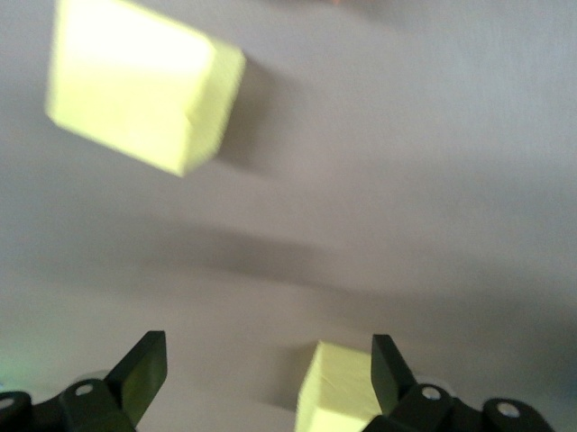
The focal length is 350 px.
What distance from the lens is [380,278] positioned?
23.2 cm

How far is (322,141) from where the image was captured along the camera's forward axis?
8.05 inches

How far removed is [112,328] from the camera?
0.902 feet

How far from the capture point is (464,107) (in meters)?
0.189

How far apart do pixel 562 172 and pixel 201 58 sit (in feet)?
0.657

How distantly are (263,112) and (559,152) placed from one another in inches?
6.55

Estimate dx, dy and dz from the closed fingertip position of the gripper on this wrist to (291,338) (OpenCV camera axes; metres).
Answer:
(0.011, 0.026, 0.093)

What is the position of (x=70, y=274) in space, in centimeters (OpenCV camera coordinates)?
(-16.6, 4.1, 26.1)

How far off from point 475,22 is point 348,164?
95 mm

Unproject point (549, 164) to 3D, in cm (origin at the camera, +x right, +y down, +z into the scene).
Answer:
(14.5, -3.1, 19.4)

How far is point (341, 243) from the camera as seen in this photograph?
0.226 meters

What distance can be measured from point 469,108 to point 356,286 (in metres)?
0.127

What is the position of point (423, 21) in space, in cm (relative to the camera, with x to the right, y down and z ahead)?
(6.7, -10.1, 17.6)

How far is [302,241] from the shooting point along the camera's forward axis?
0.229m

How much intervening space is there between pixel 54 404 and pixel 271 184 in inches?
5.88

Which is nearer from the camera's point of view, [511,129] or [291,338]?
[511,129]

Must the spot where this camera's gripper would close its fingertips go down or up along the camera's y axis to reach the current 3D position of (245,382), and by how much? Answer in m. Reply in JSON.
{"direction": "down", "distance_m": 0.067}

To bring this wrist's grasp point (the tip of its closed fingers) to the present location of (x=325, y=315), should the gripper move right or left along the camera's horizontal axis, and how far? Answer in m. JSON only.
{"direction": "right", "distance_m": 0.034}

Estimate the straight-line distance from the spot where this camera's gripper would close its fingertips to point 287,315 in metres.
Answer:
0.087

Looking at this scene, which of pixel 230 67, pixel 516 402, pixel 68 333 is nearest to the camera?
pixel 516 402

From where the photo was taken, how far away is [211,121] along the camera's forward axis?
0.182 m

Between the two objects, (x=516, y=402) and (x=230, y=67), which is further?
(x=230, y=67)

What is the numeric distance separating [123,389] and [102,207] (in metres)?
0.157

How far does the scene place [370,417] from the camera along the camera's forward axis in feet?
0.679

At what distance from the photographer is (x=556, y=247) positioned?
0.688ft

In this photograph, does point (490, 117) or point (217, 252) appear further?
point (217, 252)

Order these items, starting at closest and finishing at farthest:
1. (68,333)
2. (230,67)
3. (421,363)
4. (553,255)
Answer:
(230,67) < (553,255) < (421,363) < (68,333)
